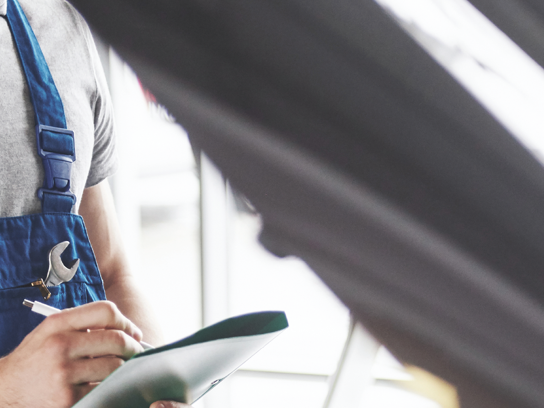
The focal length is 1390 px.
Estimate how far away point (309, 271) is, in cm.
124.6
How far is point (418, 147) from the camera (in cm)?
116.4
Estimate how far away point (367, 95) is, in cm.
119.5
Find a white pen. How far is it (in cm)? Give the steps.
Pixel: (53, 311)
Opposite edges: (24, 302), (153, 347)
Size in the image = √((153 − 24)² + (347 − 302)²) = 137 px
Real size ≈ 13.3 cm
Depth = focal length × real size / size in the image = 1390 × 13.3 / 137 = 134.9 cm
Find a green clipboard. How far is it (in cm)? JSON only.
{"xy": [111, 404], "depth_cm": 121.7}
